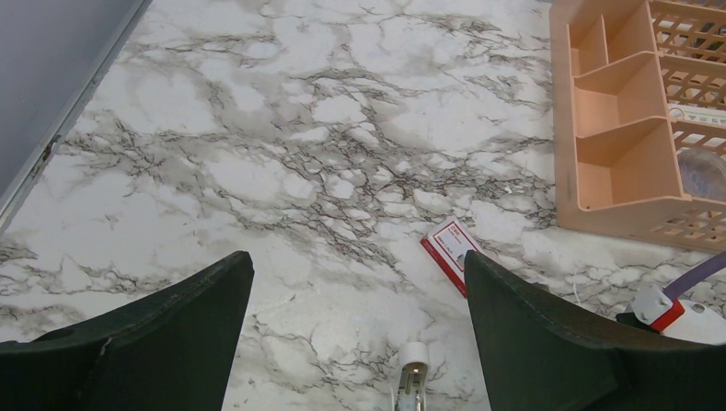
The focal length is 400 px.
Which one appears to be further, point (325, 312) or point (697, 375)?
point (325, 312)

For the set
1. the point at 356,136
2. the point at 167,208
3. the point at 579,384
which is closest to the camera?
the point at 579,384

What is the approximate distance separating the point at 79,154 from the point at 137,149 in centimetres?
5.6

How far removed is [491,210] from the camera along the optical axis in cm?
39.9

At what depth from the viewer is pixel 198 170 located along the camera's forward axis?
0.41 metres

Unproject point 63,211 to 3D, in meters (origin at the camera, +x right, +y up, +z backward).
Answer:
(-0.284, -0.005, -0.383)

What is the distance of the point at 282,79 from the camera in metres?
0.46

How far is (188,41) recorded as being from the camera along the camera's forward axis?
1.565 feet

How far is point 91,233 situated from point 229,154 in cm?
14.5

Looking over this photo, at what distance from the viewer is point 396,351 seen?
1.117 feet

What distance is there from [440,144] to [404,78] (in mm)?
97

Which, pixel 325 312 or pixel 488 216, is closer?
pixel 325 312

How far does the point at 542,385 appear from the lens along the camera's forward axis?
3.16 inches

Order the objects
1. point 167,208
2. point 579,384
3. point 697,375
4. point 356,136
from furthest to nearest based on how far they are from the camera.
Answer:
point 356,136 > point 167,208 > point 579,384 > point 697,375

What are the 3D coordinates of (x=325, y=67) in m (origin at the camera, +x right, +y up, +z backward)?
(-0.044, 0.161, -0.469)

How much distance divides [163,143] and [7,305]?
19.1 cm

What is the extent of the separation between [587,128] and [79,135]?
1.754ft

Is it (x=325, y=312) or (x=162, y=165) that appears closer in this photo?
(x=325, y=312)

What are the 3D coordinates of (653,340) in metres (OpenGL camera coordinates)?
(0.051, -0.024, -0.068)

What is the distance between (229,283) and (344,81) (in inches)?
14.81

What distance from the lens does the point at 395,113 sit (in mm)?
445

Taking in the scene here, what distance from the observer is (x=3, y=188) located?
1.349 feet

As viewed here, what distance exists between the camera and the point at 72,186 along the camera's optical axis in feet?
1.29
